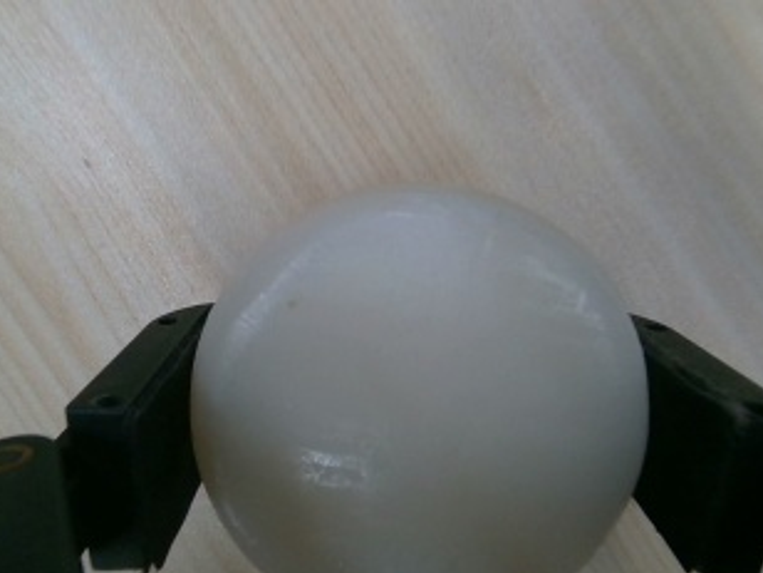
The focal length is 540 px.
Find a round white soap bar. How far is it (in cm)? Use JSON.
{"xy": [419, 398], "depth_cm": 7.1}
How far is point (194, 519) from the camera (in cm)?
12.7
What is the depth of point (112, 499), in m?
0.067
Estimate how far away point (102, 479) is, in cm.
6.7
